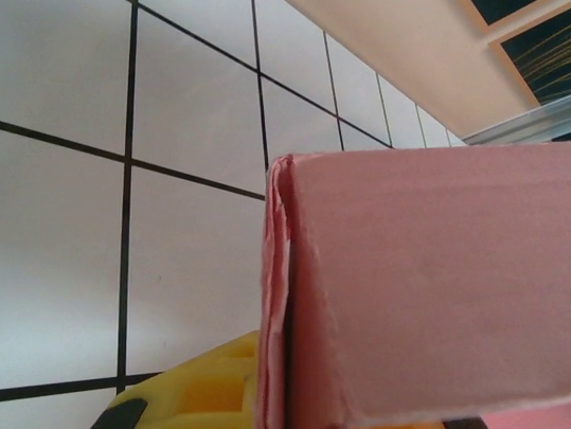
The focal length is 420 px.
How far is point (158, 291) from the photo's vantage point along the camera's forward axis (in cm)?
19.6

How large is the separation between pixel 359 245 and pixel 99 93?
0.601 feet

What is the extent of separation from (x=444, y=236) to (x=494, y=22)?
1.672ft

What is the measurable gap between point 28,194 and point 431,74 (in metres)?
0.507

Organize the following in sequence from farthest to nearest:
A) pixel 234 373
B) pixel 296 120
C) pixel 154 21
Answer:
pixel 296 120, pixel 154 21, pixel 234 373

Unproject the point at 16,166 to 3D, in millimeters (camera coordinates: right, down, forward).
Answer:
(-108, -19, 163)

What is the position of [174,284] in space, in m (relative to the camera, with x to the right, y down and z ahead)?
(-0.054, 0.034, 0.203)

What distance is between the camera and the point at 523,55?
53.4 cm

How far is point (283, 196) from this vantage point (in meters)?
0.070

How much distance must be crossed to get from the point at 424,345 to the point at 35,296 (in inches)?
6.02

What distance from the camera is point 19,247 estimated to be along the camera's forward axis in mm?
156

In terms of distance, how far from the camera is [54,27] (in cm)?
19.1

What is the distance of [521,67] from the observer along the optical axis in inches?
21.85

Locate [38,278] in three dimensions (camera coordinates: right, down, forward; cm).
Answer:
(-9.5, 2.4, 15.9)

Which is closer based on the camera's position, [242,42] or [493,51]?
[242,42]

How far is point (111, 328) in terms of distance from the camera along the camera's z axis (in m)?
0.175

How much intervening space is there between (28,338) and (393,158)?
0.482 feet

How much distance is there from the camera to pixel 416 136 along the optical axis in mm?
521

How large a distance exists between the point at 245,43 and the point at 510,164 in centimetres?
26.4

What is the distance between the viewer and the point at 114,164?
0.196 m

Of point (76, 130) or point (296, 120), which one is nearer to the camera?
point (76, 130)

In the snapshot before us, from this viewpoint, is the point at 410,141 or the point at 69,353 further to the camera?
the point at 410,141

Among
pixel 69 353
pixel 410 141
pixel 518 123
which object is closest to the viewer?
pixel 69 353
